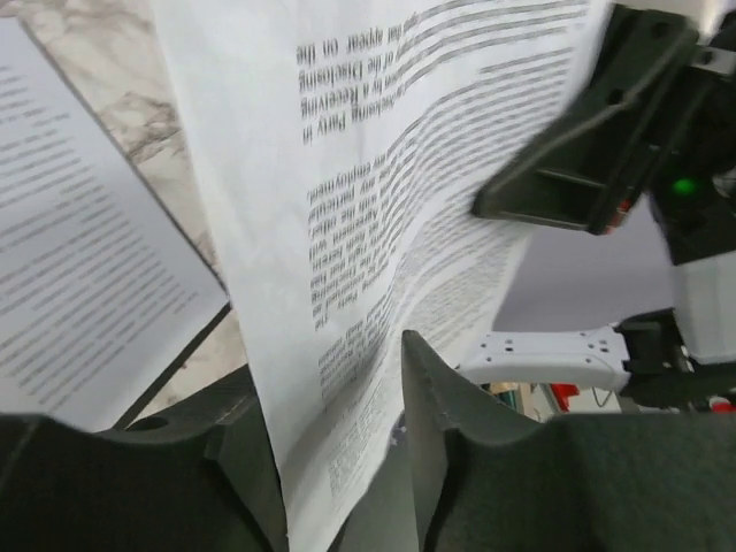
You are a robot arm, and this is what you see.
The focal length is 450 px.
The sheet at (108, 292) closer than 59 centimetres to the fingertips? (Y/N) Answer: Y
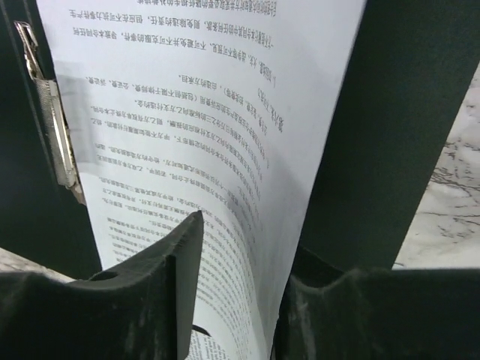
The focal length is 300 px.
The metal clip at (49, 94) closer than 8.2 centimetres to the fingertips? (Y/N) Answer: N
